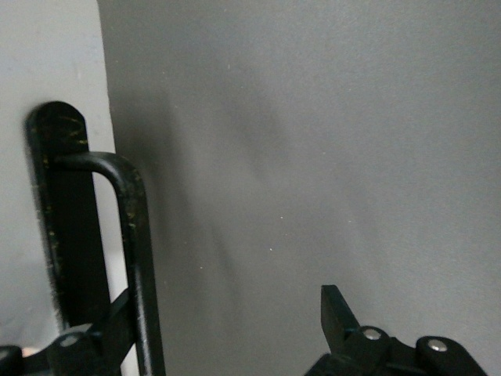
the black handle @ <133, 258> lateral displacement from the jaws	Left: 1.6 in
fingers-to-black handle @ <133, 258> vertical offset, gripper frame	Up: 1.5 in
